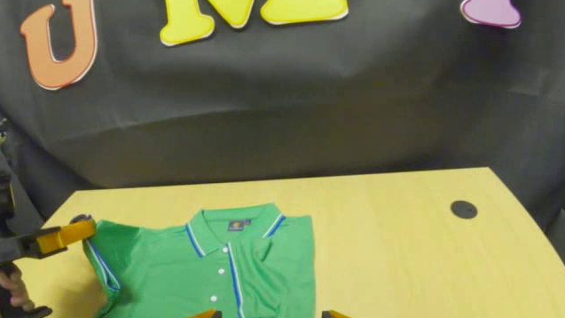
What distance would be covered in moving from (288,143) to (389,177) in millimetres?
231

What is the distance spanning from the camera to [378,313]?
0.296 metres

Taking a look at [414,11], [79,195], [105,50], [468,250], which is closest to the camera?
[468,250]

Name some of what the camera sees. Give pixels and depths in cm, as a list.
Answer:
- wooden table (433, 271): 34.2 cm
- green polo shirt (238, 306): 32.1 cm

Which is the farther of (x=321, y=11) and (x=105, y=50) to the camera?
(x=105, y=50)

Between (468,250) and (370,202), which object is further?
(370,202)

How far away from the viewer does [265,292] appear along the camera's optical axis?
0.336 metres

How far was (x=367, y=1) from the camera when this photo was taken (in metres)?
0.408

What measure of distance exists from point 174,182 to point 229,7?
17.99 inches

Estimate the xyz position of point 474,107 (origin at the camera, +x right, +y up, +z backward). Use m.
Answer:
(0.400, 0.135, -0.492)

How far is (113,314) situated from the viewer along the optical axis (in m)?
0.305

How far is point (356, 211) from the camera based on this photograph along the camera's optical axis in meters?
0.493

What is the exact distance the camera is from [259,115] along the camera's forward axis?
1.783 ft

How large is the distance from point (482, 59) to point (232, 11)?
1.565ft

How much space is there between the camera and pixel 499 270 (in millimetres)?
311

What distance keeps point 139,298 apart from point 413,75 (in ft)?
2.046

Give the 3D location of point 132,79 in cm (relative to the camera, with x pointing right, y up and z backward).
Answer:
(-30.5, 19.5, -51.3)

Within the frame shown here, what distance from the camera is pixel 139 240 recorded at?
1.519 feet
